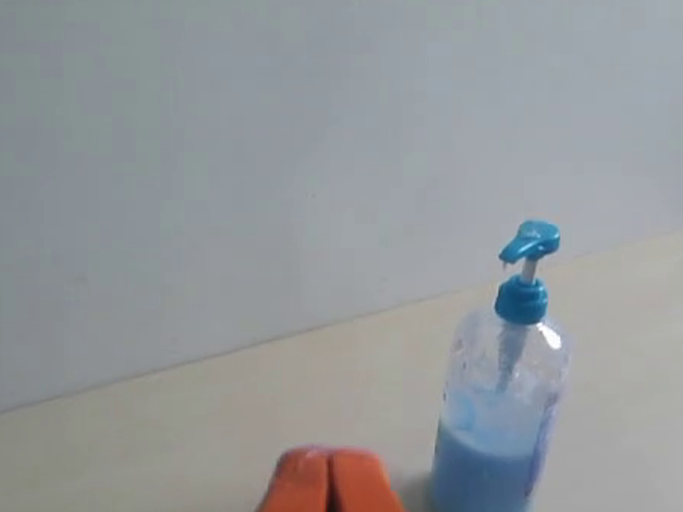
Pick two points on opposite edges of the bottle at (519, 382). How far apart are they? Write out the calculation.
Actual size: about 8.1 cm
Edges: (448, 369), (563, 390)
Size in pixels = sqrt((563 - 448)^2 + (390 - 369)^2) = 117 px
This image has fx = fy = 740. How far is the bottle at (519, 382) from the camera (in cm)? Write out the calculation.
Distance from the camera = focal length * actual size / size in pixels = 740 * 8.1 / 117 = 51.2 cm
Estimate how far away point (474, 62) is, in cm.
75.2
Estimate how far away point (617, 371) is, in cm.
78.4
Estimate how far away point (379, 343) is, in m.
0.813
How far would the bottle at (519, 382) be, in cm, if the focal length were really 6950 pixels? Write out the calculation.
Distance from the camera = focal length * actual size / size in pixels = 6950 * 8.1 / 117 = 481.2 cm
